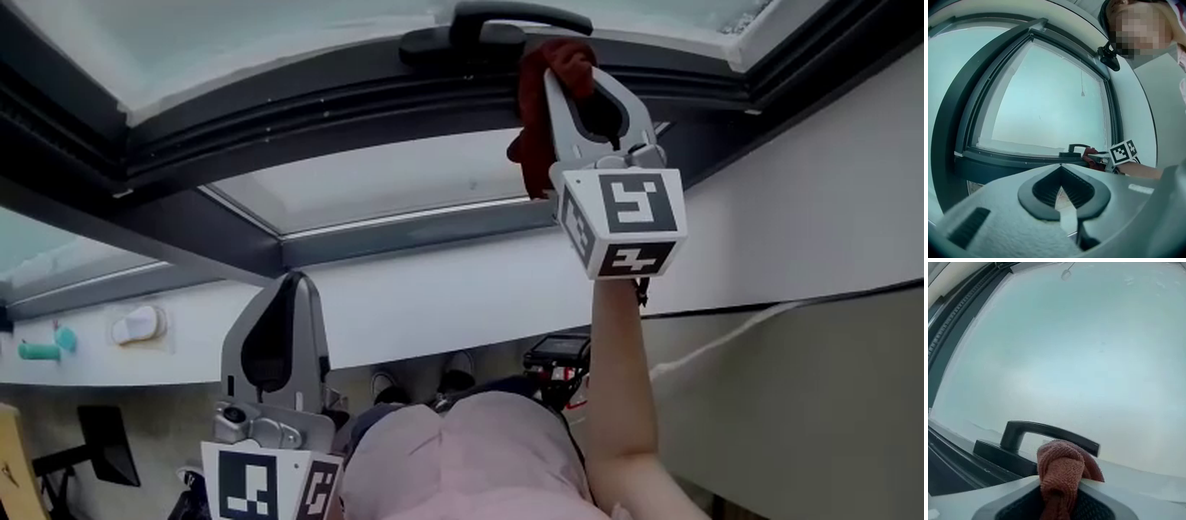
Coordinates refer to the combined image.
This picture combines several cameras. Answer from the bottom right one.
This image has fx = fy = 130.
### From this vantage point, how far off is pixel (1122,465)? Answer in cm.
13.0 centimetres

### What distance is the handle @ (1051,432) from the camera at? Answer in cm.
13.2 centimetres

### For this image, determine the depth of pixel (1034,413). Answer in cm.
19.5 centimetres

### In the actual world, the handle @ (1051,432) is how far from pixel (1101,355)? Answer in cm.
14.4 centimetres

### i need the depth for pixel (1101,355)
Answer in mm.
201 millimetres

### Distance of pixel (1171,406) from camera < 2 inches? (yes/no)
No

